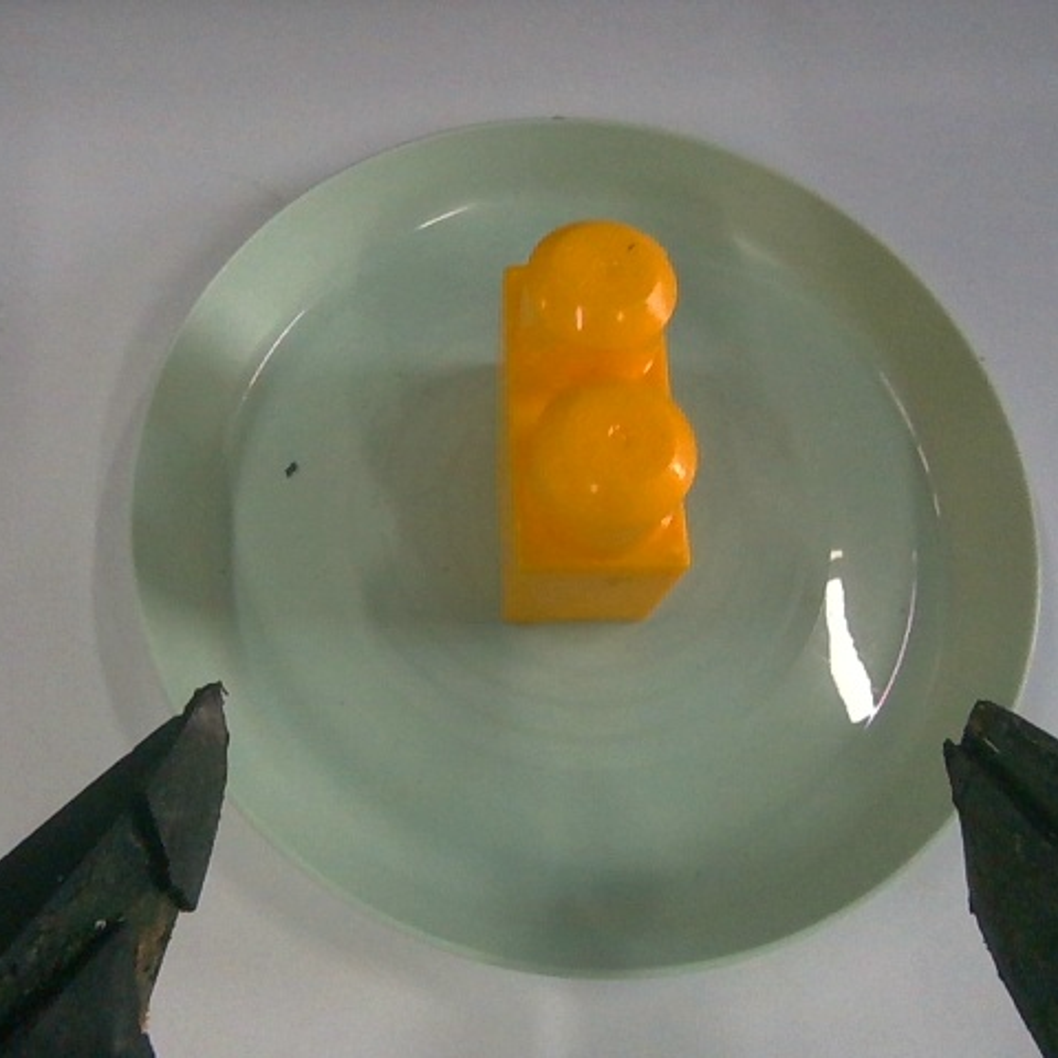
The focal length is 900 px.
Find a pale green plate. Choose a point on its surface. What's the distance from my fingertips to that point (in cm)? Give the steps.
Where the fingertips would meet: pixel (581, 750), depth ~ 10.0 cm
Pale green plate: pixel (333, 265), depth ~ 21.2 cm
Forward = object depth - fingertip depth = 21.2 - 10.0 = 11.2 cm
Right of the fingertips ~ -4.9 cm
Down from the fingertips ~ -9.0 cm
Straight-line distance = sqrt(forward**2 + right**2 + down**2) = sqrt(11.2**2 + (-4.9)**2 + (-9.0)**2) = 15.2 cm
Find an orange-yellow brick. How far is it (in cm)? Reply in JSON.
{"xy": [596, 452], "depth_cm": 14.2}
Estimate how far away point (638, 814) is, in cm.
17.7
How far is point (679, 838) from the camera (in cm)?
17.6
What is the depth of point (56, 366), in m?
0.204
